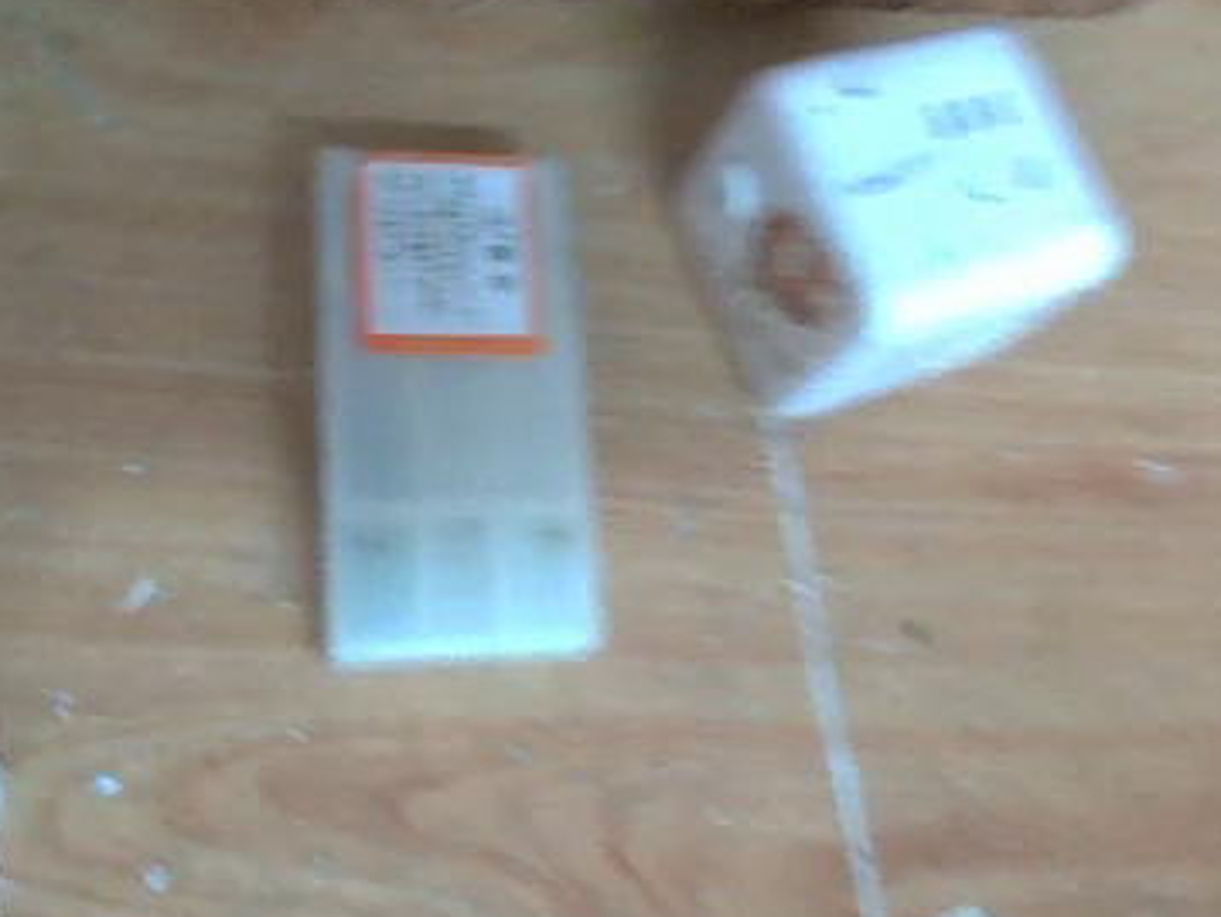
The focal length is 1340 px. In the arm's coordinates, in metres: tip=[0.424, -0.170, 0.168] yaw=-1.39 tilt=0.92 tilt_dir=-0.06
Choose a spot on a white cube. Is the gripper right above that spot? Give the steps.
White cube: at (895, 206)
Going straight down, the gripper lands at: (370, 909)
Offset right in the image ≈ 0.077 m
Offset up in the image ≈ 0.113 m
Image right, in the arm's axes = (cos(yaw), sin(yaw)) = (cos(-1.39), sin(-1.39)) = (0.180, -0.984)
Image up, in the arm's axes = (-sin(yaw), cos(yaw)) = (0.984, 0.180)
Move = offset right × image right + offset up × image up = 0.077 × (0.180, -0.984) + 0.113 × (0.984, 0.180) = (0.125, -0.055) m
Goal = tip + move = (0.424, -0.170) + (0.125, -0.055) = (0.549, -0.225) m
Distance to move = √(0.125² + (-0.055)²) = 0.137 m
Lined up (within 0.02 m)? 0.137 ≥ 0.02, so no
